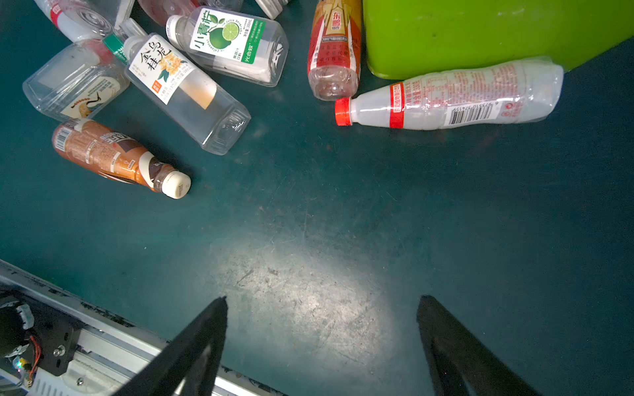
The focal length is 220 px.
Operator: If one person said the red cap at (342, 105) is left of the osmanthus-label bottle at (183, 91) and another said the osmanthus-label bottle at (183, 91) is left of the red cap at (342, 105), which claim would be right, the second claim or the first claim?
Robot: the second claim
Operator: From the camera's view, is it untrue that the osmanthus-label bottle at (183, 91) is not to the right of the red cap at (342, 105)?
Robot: no
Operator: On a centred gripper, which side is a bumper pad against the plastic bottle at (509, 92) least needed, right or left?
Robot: left
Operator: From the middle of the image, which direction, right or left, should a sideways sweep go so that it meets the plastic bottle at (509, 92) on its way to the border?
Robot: right
